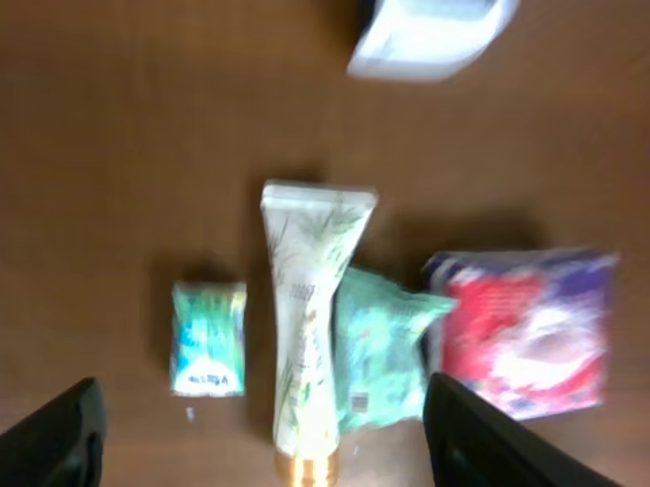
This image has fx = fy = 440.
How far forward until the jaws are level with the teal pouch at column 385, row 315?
7.3 in
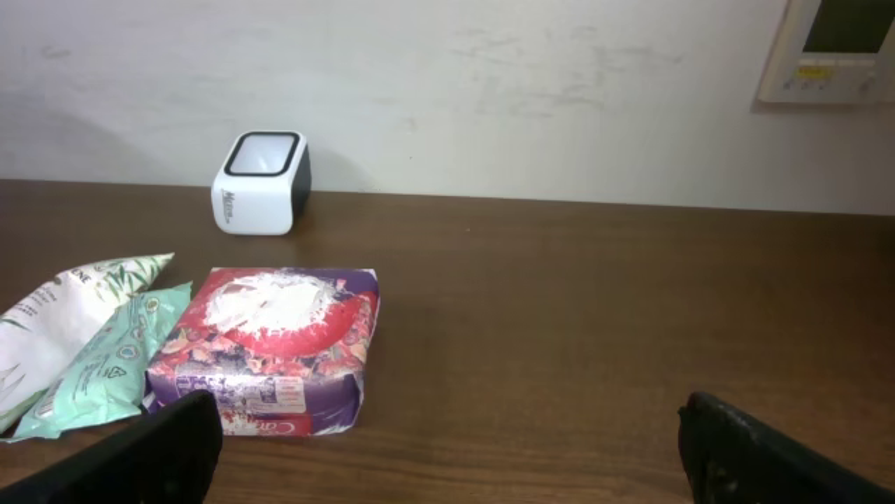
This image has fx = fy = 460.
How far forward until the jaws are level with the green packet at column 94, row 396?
5.4 in
